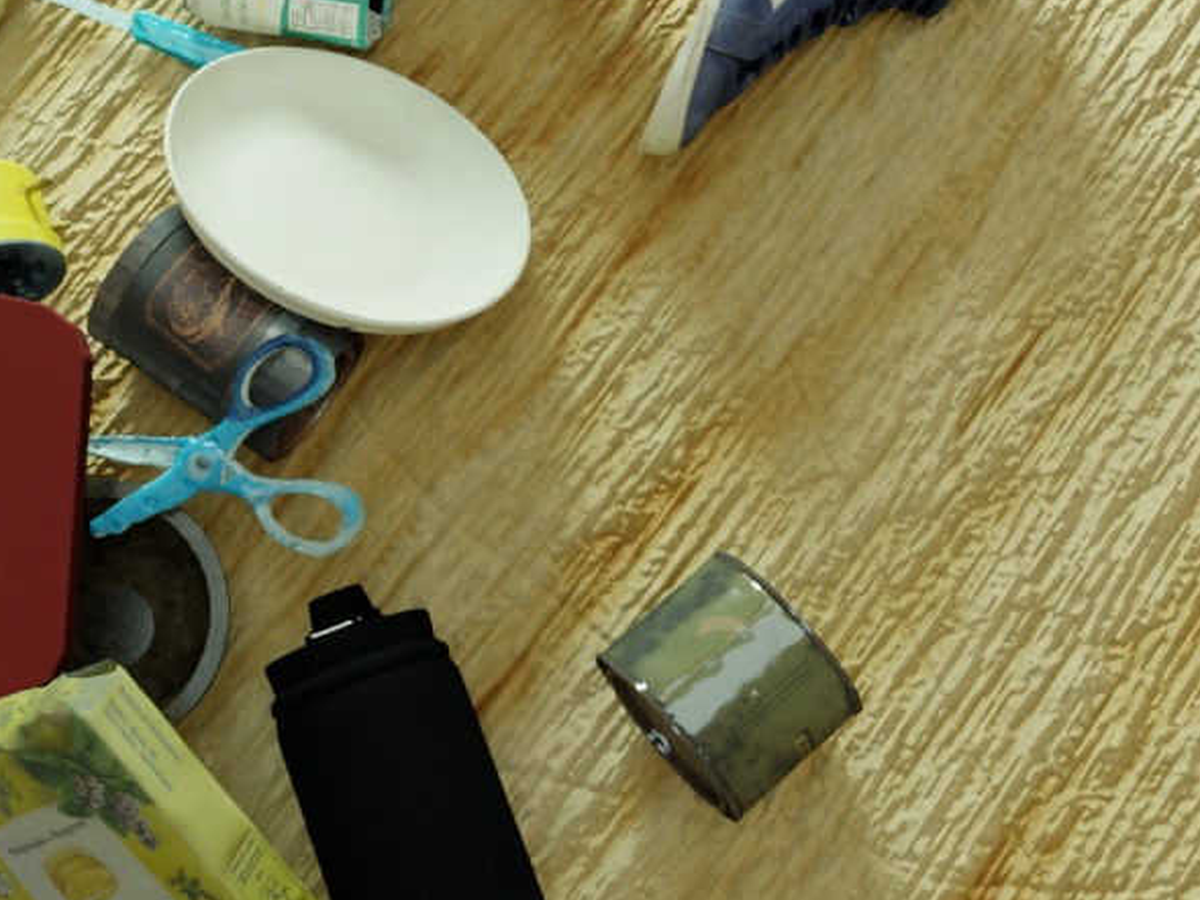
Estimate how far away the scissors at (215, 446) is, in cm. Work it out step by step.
Opposite edges: (90, 520), (362, 520)
Actual size parallel to the image plane ≈ 12.1 cm
Size in pixels = 362 - 90 = 272 px
Focal length ≈ 1870 px
Distance = focal length × actual size / size in pixels = 1870 × 12.1 / 272 = 83.2 cm
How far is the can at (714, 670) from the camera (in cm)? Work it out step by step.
Opposite edges: (657, 601), (801, 762)
Actual size parallel to the image plane ≈ 9.4 cm
Size in pixels = √((801 - 657)² + (762 - 601)²) = 216 px
Distance = focal length × actual size / size in pixels = 1870 × 9.4 / 216 = 81.4 cm
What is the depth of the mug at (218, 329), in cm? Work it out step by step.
Opposite edges: (116, 259), (326, 408)
Actual size parallel to the image plane ≈ 12.2 cm
Size in pixels = √((326 - 116)² + (408 - 259)²) = 257 px
Distance = focal length × actual size / size in pixels = 1870 × 12.2 / 257 = 88.8 cm
